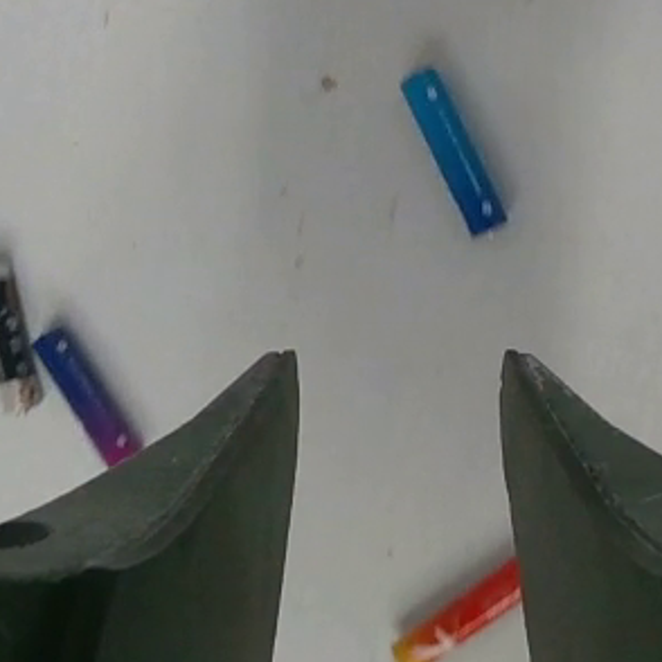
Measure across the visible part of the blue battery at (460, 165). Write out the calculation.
Real size ≈ 4.3 cm
Edges: (415, 72), (491, 227)
Apparent size = √((491 - 415)² + (227 - 72)²) = 173 px
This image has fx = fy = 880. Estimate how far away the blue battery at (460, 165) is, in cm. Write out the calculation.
Depth = focal length × real size / apparent size = 880 × 4.3 / 173 = 21.9 cm
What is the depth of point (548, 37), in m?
0.217
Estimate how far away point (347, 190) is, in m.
0.230
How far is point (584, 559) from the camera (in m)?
0.083
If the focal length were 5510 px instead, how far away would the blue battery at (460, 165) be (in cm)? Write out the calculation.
Depth = focal length × real size / apparent size = 5510 × 4.3 / 173 = 137.0 cm
